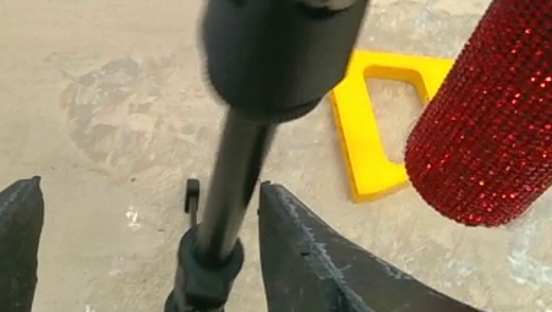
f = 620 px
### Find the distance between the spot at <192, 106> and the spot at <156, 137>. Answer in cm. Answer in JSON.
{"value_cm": 3.1}

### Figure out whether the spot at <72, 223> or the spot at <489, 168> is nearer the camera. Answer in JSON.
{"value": "spot at <489, 168>"}

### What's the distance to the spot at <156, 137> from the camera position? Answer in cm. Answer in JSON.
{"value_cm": 37.8}

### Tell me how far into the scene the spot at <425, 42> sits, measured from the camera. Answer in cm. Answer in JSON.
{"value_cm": 41.5}

